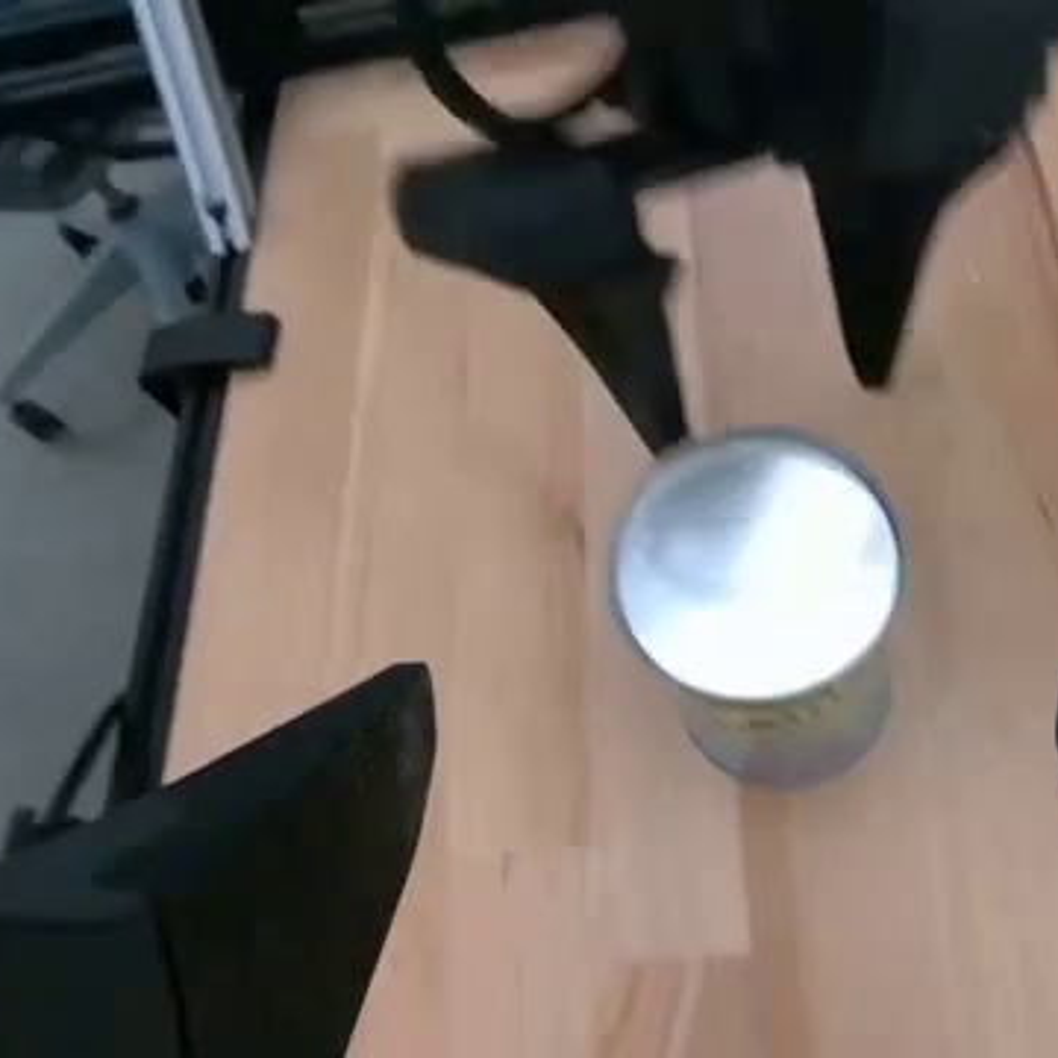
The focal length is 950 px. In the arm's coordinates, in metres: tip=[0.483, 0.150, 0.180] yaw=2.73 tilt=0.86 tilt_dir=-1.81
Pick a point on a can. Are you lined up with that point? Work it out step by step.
Can: at (759, 539)
Going straight down, the gripper lands at: (826, 896)
Error right in the picture ≈ -0.006 m
Error up in the picture ≈ 0.066 m
Picture right, in the arm's axes = (cos(yaw), sin(yaw)) = (cos(2.73), sin(2.73)) = (-0.916, 0.400)
Picture up, in the arm's axes = (-sin(yaw), cos(yaw)) = (-0.400, -0.916)
Move = error right · picture right + error up · picture up = -0.006 · (-0.916, 0.400) + 0.066 · (-0.400, -0.916) = (-0.021, -0.063) m
Target = tip + move = (0.483, 0.150) + (-0.021, -0.063) = (0.462, 0.087) m
Distance to move = √((-0.021)² + (-0.063)²) = 0.066 m
Lined up (within 0.02 m)? 0.066 ≥ 0.02, so no
